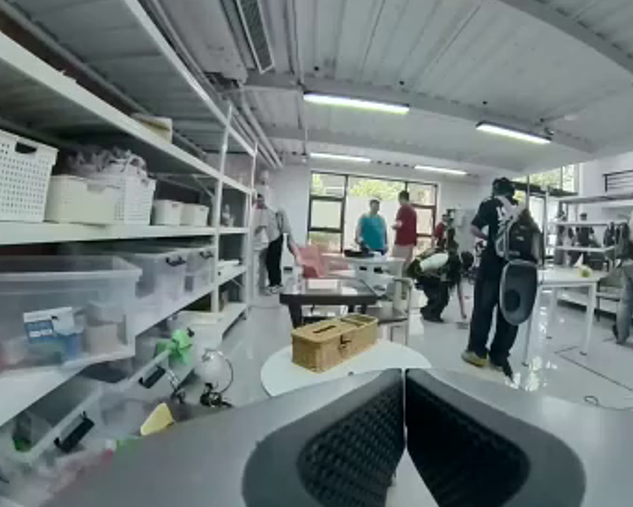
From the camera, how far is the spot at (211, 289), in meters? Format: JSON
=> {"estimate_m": 2.18}
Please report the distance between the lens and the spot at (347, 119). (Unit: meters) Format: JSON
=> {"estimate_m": 4.24}
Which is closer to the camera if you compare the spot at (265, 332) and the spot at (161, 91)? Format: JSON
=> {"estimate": "spot at (161, 91)"}
